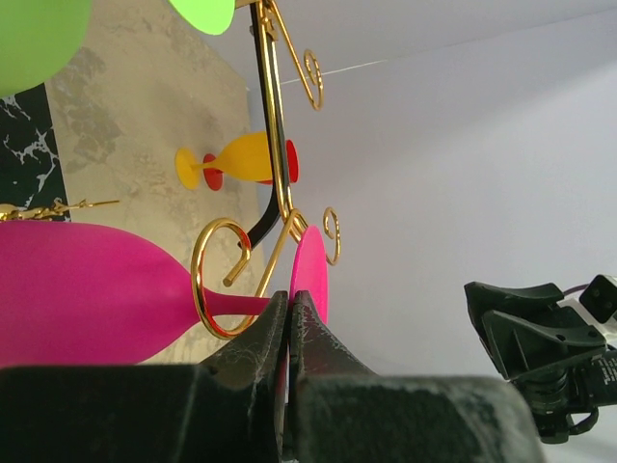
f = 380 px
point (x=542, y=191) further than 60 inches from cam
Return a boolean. False
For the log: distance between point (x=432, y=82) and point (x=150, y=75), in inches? 25.7 inches
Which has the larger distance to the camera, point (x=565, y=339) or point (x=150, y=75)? Point (x=150, y=75)
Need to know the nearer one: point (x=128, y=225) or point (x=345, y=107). Point (x=128, y=225)
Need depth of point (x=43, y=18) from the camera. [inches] 6.7 inches
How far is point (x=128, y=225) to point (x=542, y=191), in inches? 32.8 inches
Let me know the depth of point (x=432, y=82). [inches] 36.1 inches
